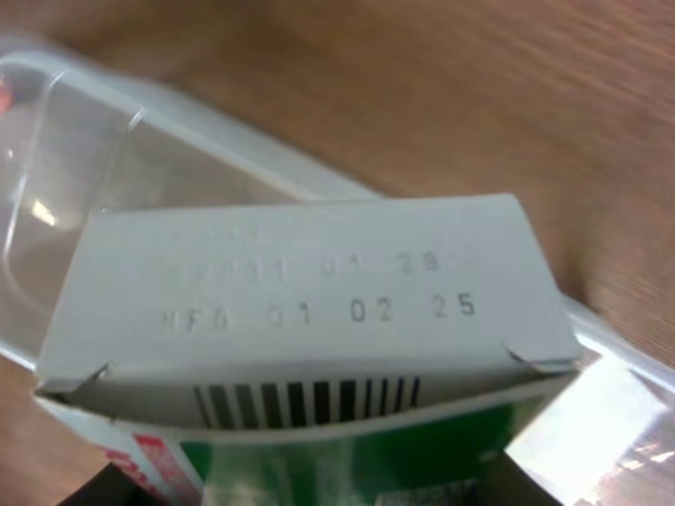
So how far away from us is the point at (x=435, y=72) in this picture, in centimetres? 23.5
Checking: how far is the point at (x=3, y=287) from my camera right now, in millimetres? 292
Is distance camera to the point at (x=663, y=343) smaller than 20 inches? yes
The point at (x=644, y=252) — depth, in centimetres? 25.9
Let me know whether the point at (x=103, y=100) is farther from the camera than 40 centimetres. no
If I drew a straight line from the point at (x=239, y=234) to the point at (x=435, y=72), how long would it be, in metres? 0.203
